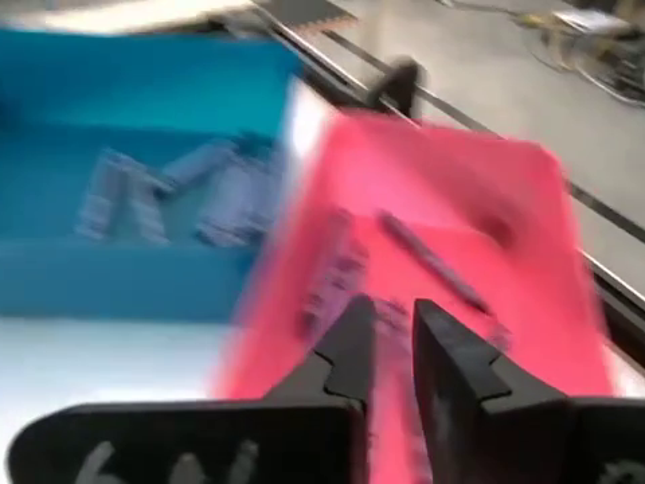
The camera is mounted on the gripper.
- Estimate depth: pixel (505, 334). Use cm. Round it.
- 21 centimeters
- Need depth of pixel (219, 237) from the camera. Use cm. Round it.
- 26 centimeters
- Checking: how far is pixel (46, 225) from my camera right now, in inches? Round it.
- 11 inches
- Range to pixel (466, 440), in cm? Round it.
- 7 centimeters
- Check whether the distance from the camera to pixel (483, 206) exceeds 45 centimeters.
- no
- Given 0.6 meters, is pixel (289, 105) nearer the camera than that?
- yes
